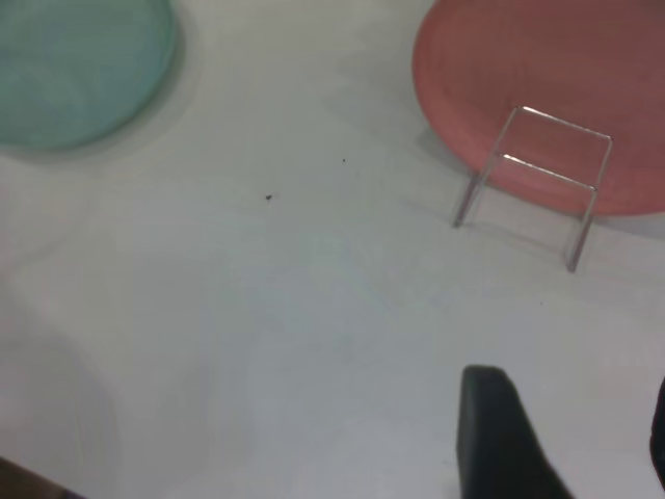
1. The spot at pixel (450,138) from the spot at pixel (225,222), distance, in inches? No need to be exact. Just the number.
7
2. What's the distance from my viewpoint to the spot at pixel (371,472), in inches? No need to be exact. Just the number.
16
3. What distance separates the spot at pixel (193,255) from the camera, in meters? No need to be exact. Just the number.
0.48
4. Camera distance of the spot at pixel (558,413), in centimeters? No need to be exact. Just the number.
41
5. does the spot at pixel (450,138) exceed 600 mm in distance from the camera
No.
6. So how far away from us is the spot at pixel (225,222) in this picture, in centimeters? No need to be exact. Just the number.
49
